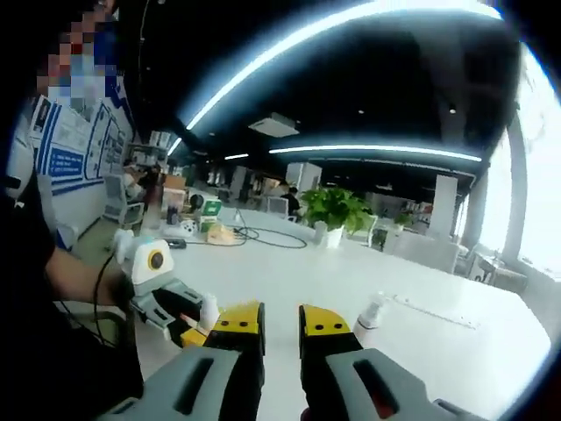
Which is the more distant of the point at (161, 254) and the point at (178, 124)? The point at (178, 124)
What's the z-distance of the point at (271, 68) from the camera? 206.2 cm
Estimate the camera's range to the point at (365, 247). 110.3 cm
Tell me the distance from the camera to the point at (408, 328). 29.5 cm
